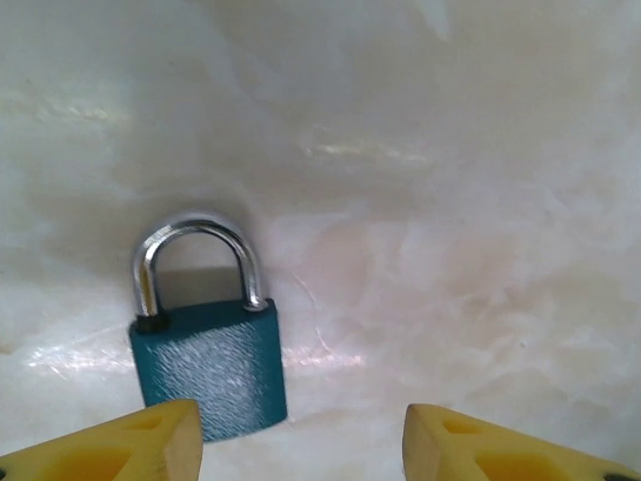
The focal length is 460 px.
What's the distance between the teal padlock at (209, 372) and the spot at (42, 135)? (Unit: meters) No need to be exact. Digits only.
Answer: 0.07
How far does the teal padlock at (209, 372) lie from the point of view of this shot? (Unit: meters) No need to be exact. Digits only.
Answer: 0.11
I'm trying to tell which is farther from the camera, the spot at (455, 434) or the spot at (316, 253).
Answer: spot at (316, 253)
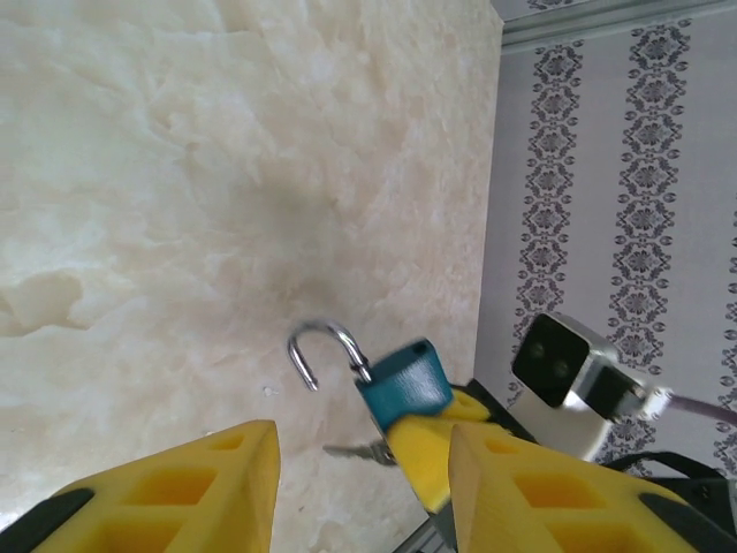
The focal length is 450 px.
What's the distance between the spot at (174, 316) and the spot at (66, 437)? (Unit: meters) No need to be exact. Digits only.
Answer: 0.08
How far does the spot at (66, 437) lie from the point of view of this shot? (Unit: meters) No need to be exact. Digits only.
Answer: 0.21
I'm trying to tell which is farther from the camera, the spot at (39, 445) or the spot at (413, 21).
Answer: spot at (413, 21)
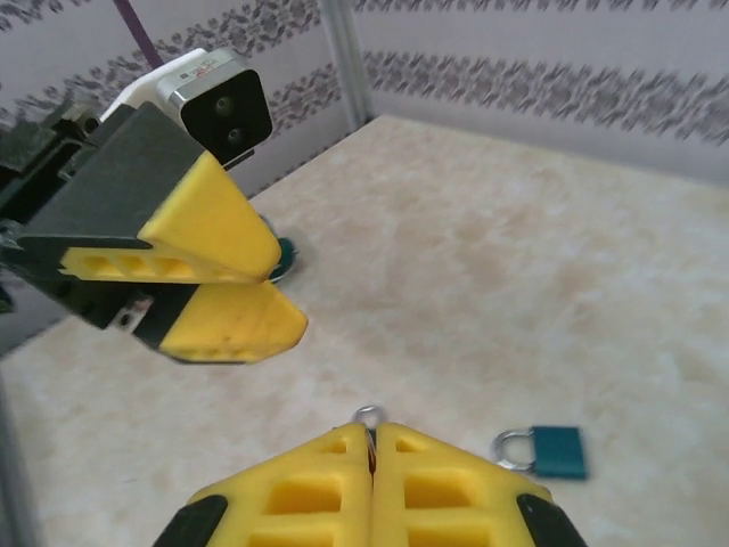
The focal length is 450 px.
What's the distance between the spot at (23, 511) and the teal padlock at (545, 450)? (Unit: meters) No need to be exact. Digits only.
Answer: 0.45
How far does the spot at (183, 529) lie from the point of view of this shot? (Unit: meters) No need to be exact. Digits only.
Answer: 0.06
I'm trying to tell which is farther from the camera, the spot at (539, 187) or the spot at (129, 204).
Answer: spot at (539, 187)
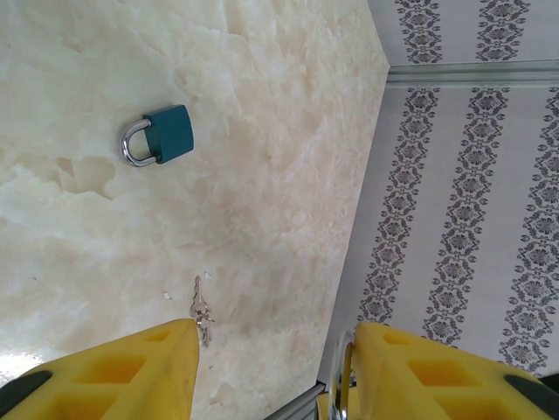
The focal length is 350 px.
What's the distance between the table at (279, 157) and the teal padlock at (168, 134)? (Unit: meters) No need to be exact. Digits only.
Answer: 0.19
How far does the teal padlock at (168, 134) lie from the point of view of this shot? (Unit: meters) No need to be exact. Digits only.
Answer: 0.26
I'm trying to tell which is farther from the camera, the spot at (81, 133) or the table at (279, 157).
Answer: table at (279, 157)
